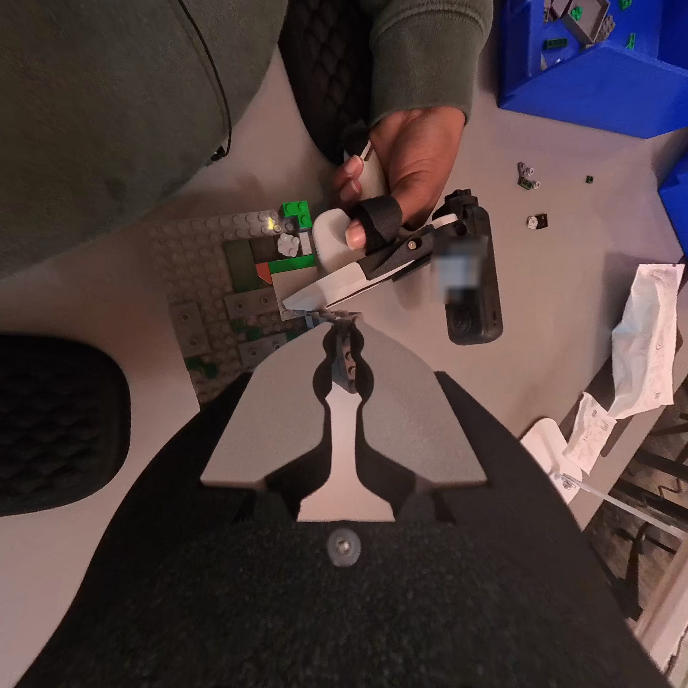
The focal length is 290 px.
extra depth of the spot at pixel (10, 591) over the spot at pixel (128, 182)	6cm
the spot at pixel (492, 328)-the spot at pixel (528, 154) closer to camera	the spot at pixel (492, 328)
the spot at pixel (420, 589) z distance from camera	4cm
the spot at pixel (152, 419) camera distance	24cm
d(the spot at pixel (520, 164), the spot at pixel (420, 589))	42cm
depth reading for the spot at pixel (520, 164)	33cm
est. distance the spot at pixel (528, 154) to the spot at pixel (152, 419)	48cm
